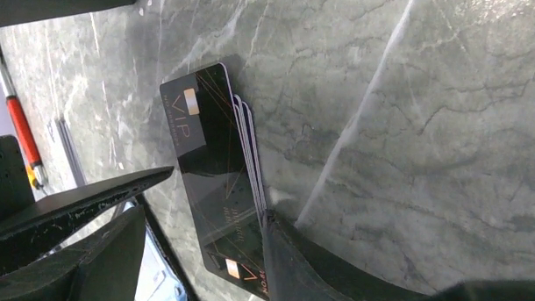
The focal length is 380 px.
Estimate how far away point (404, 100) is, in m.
0.095
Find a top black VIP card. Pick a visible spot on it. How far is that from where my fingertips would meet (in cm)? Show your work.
Where the fingertips would meet: pixel (202, 216), depth ≈ 14.9 cm
Top black VIP card: pixel (196, 96), depth ≈ 16.4 cm
Forward = object depth − fingertip depth = 16.4 − 14.9 = 1.5 cm
Right of the fingertips ≈ -0.3 cm
Down from the fingertips ≈ -5.0 cm
Distance = √(forward² + right² + down²) = √(1.5² + (-0.3)² + (-5.0)²) = 5.2 cm
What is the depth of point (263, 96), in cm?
13.5
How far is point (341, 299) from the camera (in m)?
0.061
